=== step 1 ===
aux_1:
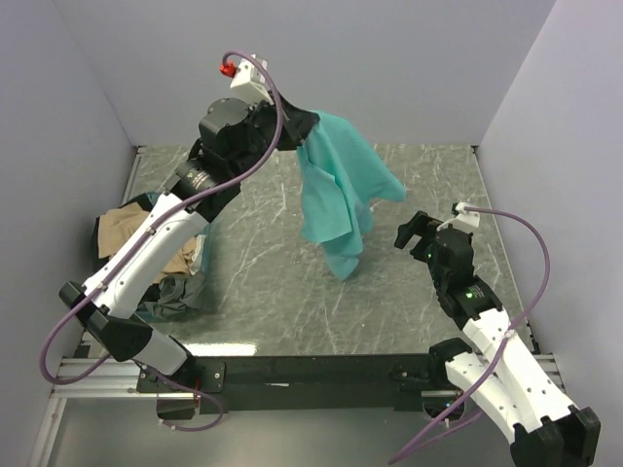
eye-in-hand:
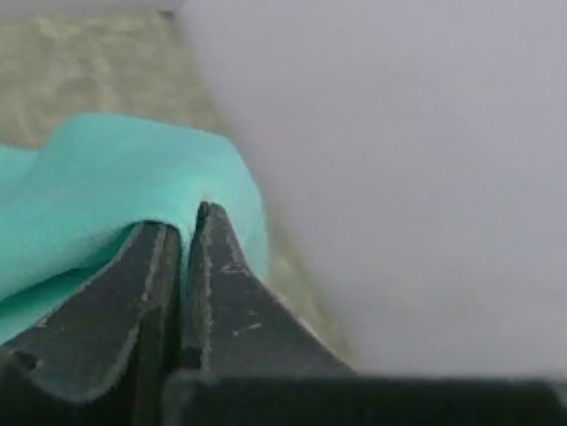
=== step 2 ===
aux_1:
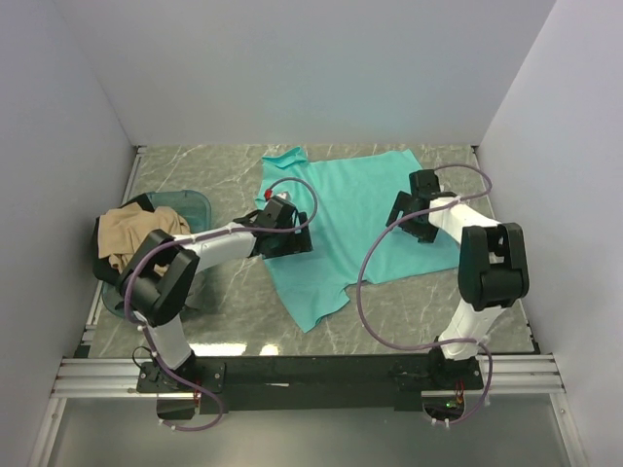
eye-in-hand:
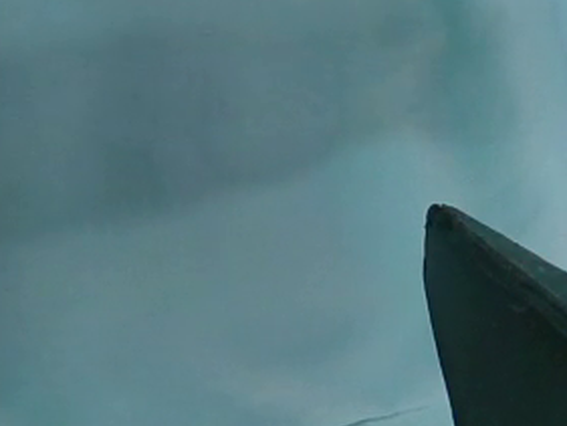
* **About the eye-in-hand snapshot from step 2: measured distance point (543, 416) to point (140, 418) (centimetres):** 13.9
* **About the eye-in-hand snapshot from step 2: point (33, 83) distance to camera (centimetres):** 16.7
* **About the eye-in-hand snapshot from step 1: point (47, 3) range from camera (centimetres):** 77.4
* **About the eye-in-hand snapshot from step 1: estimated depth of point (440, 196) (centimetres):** 76.8
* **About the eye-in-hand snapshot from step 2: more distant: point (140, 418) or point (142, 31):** point (140, 418)
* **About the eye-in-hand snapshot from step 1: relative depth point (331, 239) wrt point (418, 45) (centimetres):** 11.3
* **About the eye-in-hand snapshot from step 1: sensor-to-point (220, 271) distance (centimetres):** 10.7
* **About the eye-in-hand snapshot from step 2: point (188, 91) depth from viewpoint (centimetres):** 18.5
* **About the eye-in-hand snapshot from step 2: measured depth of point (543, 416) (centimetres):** 9.7
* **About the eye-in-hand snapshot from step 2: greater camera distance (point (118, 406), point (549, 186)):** point (549, 186)
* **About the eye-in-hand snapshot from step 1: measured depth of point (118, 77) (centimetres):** 81.6
